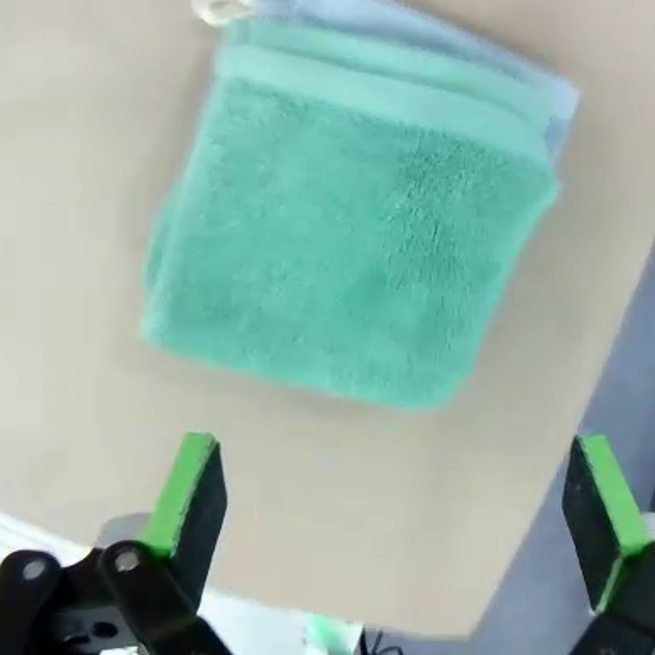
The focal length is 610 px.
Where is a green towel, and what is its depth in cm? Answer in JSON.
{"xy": [357, 202], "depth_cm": 27.1}
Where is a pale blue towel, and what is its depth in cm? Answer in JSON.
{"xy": [320, 0], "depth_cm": 28.0}
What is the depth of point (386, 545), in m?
0.404
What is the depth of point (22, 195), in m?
0.326
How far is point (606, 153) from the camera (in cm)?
33.1
